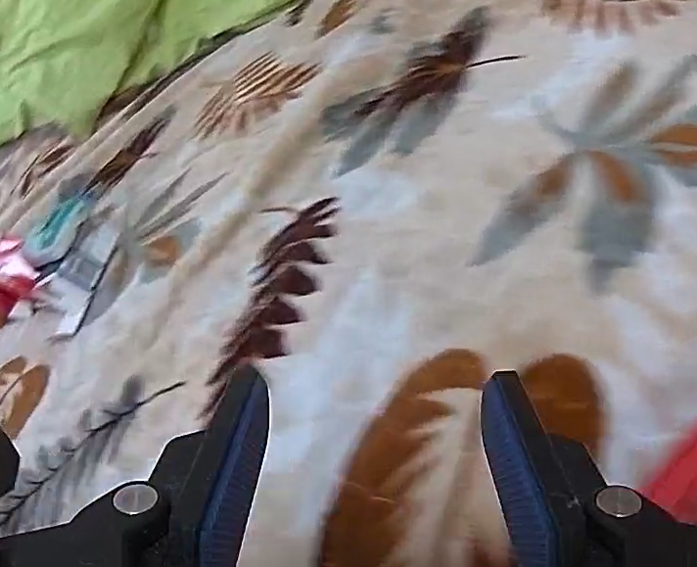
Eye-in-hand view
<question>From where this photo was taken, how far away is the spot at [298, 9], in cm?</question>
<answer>65.3</answer>
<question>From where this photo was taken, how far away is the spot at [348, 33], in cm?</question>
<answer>53.1</answer>
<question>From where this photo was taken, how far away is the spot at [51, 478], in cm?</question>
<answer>32.4</answer>
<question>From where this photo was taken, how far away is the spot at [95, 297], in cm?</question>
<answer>44.4</answer>
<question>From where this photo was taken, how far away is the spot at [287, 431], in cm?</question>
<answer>27.1</answer>
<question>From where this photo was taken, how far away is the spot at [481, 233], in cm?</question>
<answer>29.2</answer>
